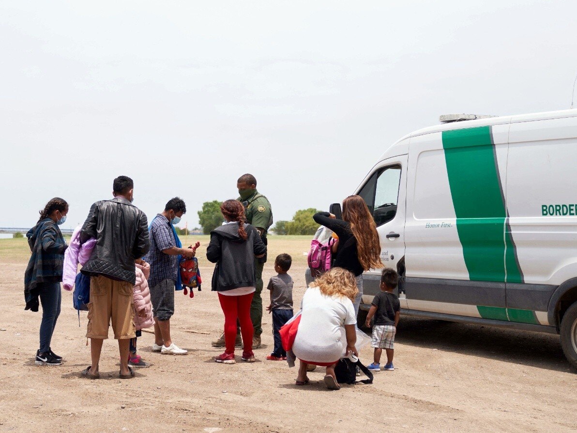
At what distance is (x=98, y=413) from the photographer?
6.37m

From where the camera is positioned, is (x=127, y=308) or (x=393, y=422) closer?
(x=393, y=422)

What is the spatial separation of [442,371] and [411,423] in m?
2.78

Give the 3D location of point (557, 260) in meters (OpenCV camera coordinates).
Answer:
(3.00, 0.49, 8.93)

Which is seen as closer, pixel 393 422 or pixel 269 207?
pixel 393 422

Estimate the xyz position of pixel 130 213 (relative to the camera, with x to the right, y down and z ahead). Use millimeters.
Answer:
(-1637, -26, 7942)

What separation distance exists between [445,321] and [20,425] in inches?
347

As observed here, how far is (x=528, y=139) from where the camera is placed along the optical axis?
367 inches

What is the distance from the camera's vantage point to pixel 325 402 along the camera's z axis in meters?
7.03

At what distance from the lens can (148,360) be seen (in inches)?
362

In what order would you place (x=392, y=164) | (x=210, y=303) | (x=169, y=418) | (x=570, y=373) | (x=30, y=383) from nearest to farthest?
1. (x=169, y=418)
2. (x=30, y=383)
3. (x=570, y=373)
4. (x=392, y=164)
5. (x=210, y=303)

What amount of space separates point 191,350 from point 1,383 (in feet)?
9.84

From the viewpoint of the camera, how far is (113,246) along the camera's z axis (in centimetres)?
777

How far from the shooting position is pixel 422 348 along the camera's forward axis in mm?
10717

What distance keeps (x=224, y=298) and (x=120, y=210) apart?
1.75m

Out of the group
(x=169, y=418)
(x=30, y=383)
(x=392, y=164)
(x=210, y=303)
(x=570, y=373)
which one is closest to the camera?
(x=169, y=418)

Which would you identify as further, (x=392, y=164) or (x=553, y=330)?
(x=392, y=164)

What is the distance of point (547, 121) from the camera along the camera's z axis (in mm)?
9191

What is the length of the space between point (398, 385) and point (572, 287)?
2.33 metres

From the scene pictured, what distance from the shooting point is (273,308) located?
907 centimetres

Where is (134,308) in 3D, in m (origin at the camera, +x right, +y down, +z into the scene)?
(-1.74, 1.04, 8.68)

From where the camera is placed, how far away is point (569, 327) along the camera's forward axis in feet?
29.2

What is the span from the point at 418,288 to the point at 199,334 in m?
3.42
